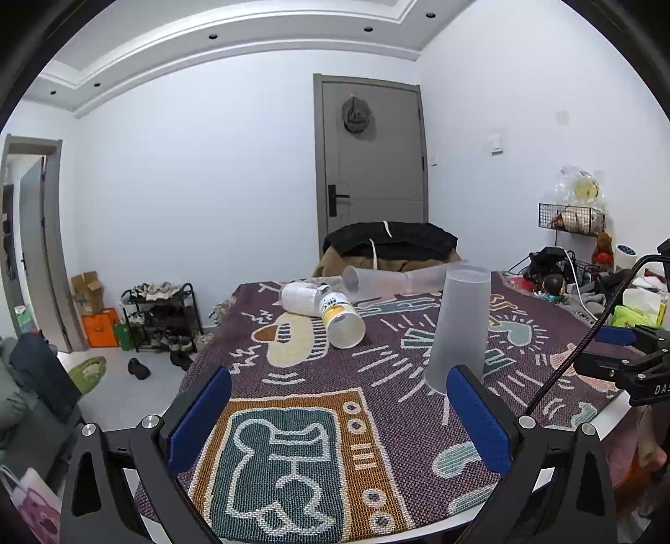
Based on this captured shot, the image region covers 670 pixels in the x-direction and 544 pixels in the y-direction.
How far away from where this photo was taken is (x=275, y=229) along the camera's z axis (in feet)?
6.00

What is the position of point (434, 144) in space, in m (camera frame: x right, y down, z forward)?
(0.753, -1.126, 1.662)

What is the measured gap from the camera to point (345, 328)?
404 mm

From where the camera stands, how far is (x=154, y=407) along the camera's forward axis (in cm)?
112.9

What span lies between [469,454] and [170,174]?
2.22 meters

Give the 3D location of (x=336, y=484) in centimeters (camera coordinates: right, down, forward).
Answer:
(0.0, 17.2, 18.1)

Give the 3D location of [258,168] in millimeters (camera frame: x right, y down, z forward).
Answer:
(-577, -893, 1666)

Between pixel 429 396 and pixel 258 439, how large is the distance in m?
0.21

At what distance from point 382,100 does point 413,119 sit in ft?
0.99

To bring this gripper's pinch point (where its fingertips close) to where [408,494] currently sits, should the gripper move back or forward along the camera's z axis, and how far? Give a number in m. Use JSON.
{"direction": "forward", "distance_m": 0.033}

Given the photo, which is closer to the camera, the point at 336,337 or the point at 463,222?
the point at 336,337

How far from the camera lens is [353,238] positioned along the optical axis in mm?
922

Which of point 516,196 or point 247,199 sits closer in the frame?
point 516,196

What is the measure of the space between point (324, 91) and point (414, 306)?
185.8 centimetres

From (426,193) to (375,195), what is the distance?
45.0 centimetres

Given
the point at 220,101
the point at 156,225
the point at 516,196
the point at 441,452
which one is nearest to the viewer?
the point at 441,452

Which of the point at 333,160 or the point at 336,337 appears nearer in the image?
the point at 336,337

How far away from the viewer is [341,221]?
1.89 metres

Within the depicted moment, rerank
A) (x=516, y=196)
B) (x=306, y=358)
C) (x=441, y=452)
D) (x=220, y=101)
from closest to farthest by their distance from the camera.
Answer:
1. (x=441, y=452)
2. (x=306, y=358)
3. (x=516, y=196)
4. (x=220, y=101)

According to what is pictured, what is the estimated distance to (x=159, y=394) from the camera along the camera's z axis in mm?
1245

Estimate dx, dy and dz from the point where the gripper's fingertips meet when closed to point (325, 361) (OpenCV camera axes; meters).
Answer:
(-0.018, 0.073, 0.249)

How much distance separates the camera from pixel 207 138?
1511 mm

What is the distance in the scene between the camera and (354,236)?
93.1 centimetres

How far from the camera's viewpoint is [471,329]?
0.860 ft

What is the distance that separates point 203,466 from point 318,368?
217 mm

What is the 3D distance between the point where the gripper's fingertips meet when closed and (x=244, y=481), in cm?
17.1

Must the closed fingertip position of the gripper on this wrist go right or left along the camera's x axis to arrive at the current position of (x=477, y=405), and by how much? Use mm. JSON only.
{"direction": "right", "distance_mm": 52}
